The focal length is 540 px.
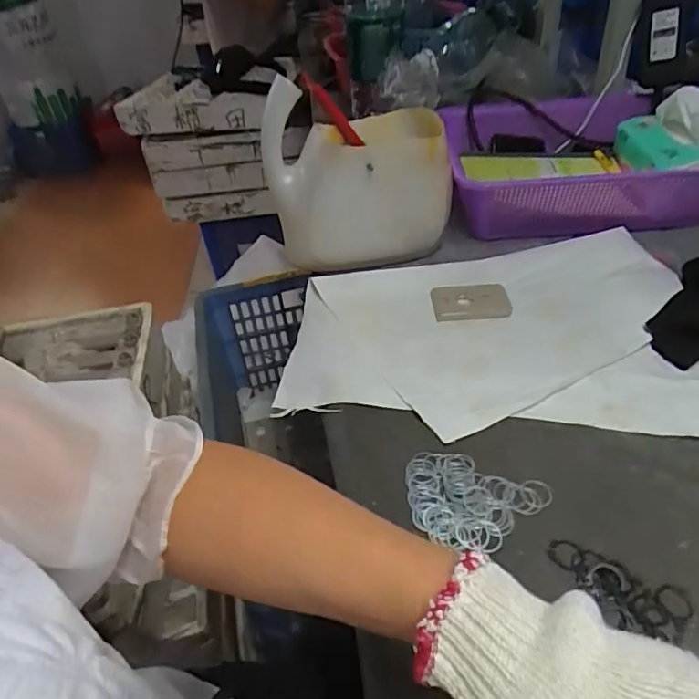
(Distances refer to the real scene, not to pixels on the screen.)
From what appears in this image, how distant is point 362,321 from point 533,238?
10.02 inches

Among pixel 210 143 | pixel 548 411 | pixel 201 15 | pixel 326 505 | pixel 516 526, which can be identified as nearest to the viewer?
pixel 326 505

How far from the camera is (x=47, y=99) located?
7.875 feet

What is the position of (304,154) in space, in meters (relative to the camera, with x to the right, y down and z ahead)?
(-0.048, -0.206, 0.571)

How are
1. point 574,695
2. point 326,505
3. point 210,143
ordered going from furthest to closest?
point 210,143 > point 326,505 > point 574,695

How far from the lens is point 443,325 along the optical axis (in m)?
0.540

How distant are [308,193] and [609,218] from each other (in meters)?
0.347

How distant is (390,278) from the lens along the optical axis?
592 millimetres

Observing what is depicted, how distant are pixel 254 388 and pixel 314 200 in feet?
1.504

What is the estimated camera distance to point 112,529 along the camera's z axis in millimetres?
258

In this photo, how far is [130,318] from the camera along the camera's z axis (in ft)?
2.753

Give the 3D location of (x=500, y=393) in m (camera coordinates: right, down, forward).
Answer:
(0.129, 0.038, 0.461)

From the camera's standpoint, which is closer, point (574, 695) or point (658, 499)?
point (574, 695)

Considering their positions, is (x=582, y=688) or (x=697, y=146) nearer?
(x=582, y=688)

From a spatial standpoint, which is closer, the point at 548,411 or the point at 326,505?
the point at 326,505

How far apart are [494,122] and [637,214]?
9.39 inches

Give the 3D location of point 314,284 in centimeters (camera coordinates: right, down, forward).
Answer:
(-3.9, -7.2, 59.7)

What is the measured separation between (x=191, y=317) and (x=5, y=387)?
776 mm

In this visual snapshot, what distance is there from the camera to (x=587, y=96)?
0.760m

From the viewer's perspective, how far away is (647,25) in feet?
2.321

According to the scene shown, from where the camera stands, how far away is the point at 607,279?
0.564 m

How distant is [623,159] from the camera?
682 mm

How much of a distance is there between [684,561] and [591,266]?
1.066ft
